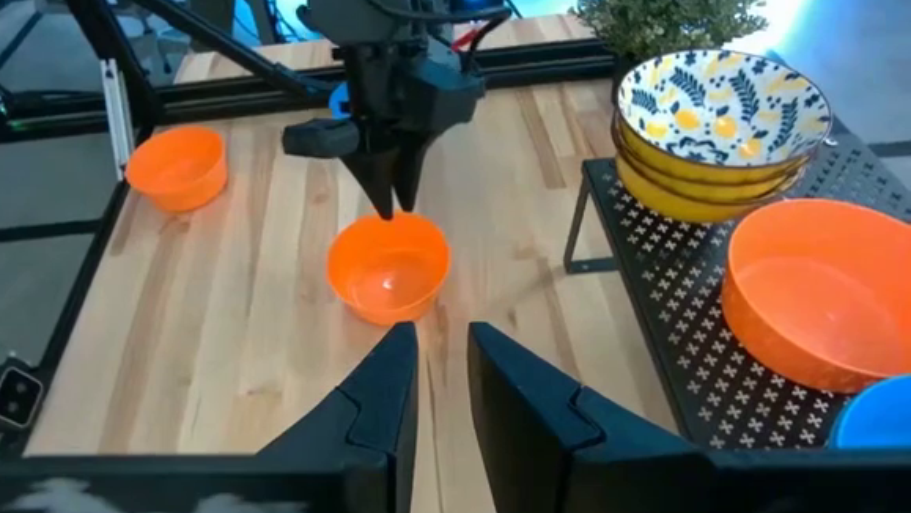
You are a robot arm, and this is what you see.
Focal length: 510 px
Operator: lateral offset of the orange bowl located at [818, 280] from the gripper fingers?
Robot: 25.1 centimetres to the right
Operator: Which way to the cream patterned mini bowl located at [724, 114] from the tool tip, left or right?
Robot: right
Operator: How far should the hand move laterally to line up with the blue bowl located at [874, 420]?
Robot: 20.4 centimetres to the right
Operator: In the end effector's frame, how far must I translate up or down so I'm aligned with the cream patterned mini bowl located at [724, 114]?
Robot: 2.9 centimetres up
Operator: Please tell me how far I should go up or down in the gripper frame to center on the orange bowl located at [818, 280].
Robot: 6.7 centimetres down
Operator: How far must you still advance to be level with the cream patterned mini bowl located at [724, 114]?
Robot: 27.8 centimetres
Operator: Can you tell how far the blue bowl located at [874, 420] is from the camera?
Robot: 23.1 centimetres
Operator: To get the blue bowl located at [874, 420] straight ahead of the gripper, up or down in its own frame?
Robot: down
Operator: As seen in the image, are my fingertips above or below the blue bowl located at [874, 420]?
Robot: above
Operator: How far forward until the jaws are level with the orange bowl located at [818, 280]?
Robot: 20.1 centimetres
